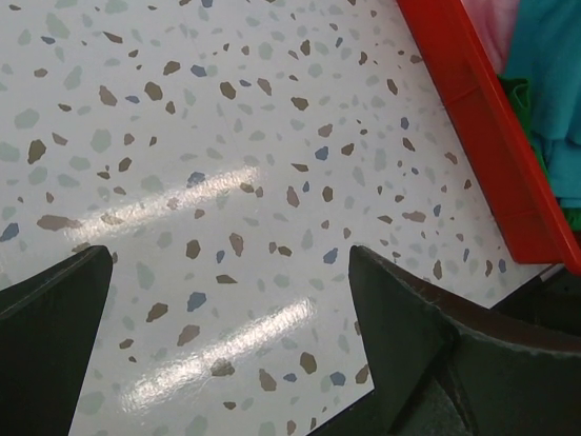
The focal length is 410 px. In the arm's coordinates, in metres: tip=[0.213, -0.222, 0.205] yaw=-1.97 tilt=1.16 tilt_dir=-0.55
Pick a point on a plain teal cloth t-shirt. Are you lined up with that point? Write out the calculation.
Plain teal cloth t-shirt: at (544, 56)
Going straight down, the gripper lands at: (157, 285)
Error right in the picture ≈ 0.371 m
Error up in the picture ≈ 0.232 m
Picture right, in the arm's axes = (cos(yaw), sin(yaw)) = (cos(-1.97), sin(-1.97)) = (-0.389, -0.921)
Picture up, in the arm's axes = (-sin(yaw), cos(yaw)) = (0.921, -0.389)
Move = error right * picture right + error up * picture up = 0.371 * (-0.389, -0.921) + 0.232 * (0.921, -0.389) = (0.069, -0.432) m
Target = tip + move = (0.213, -0.222) + (0.069, -0.432) = (0.282, -0.654) m
Distance to move = sqrt(0.069^2 + (-0.432)^2) = 0.437 m
Lined up (within 0.02 m)? 0.437 >= 0.02, so no
